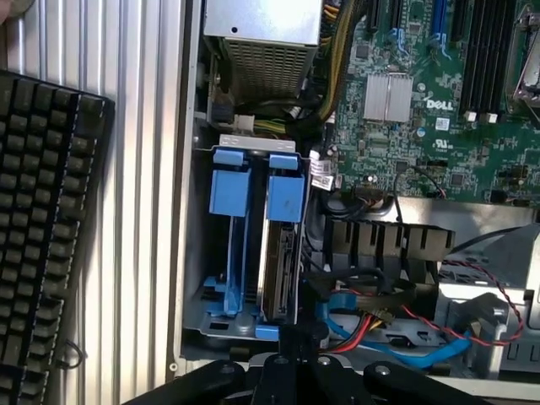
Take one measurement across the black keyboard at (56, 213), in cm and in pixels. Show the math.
Actual size ≈ 28.9 cm
Endpoints: (56, 86), (56, 364)
Size in the image = 364 - 86 = 278 px
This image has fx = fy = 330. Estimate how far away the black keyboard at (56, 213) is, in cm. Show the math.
Depth = focal length · actual size / size in the image = 330 · 28.9 / 278 = 34.3 cm
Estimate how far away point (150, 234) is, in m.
0.356
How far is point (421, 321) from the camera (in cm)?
26.7
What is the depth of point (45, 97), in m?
0.304
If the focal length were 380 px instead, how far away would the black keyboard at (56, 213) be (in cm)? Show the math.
Depth = focal length · actual size / size in the image = 380 · 28.9 / 278 = 39.5 cm
